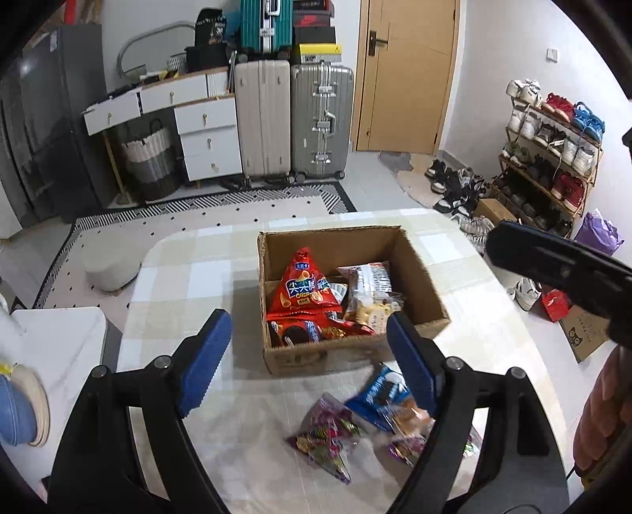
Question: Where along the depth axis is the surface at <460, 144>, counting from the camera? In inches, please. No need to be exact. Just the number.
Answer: 91

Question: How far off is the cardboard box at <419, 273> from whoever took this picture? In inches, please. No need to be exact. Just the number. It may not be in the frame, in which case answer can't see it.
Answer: 14

